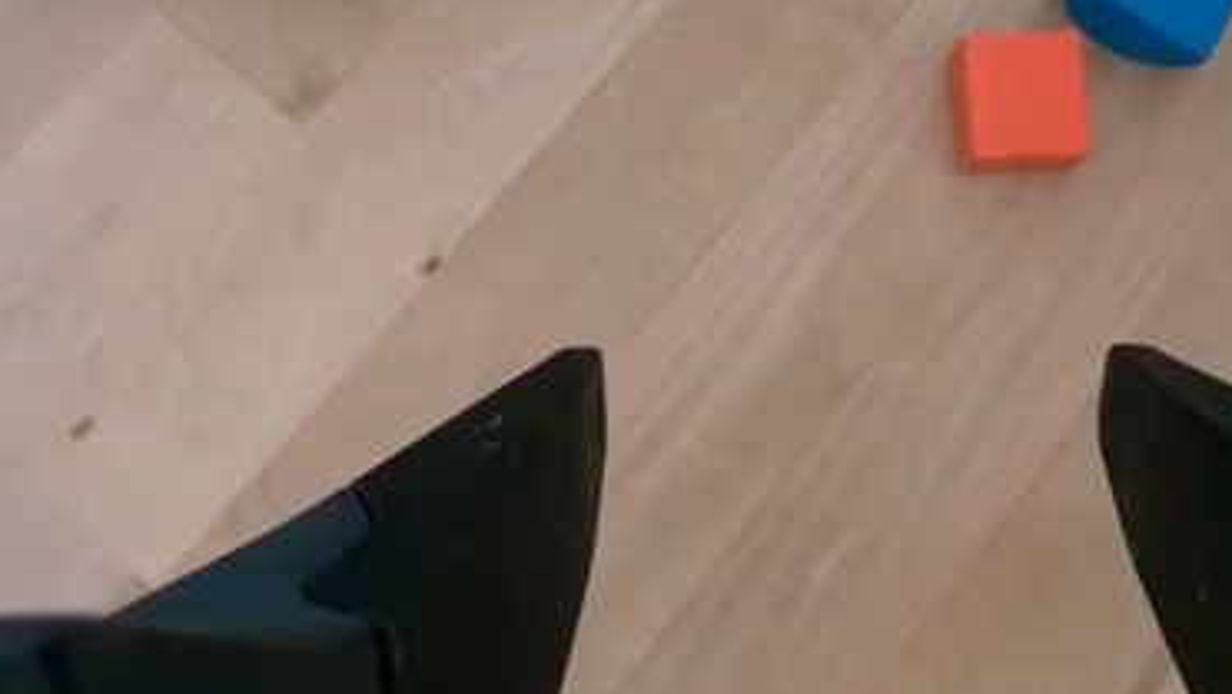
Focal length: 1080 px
Of two statements, 'the red cube at column 1027, row 101 is left of the centre' and 'the red cube at column 1027, row 101 is right of the centre', which is true, the second or the first?
A) the first B) the second
Answer:
B
Suppose you trimmed away the right half of the picture. Would most of the red cube at column 1027, row 101 remain?
A) no B) yes
Answer:
A
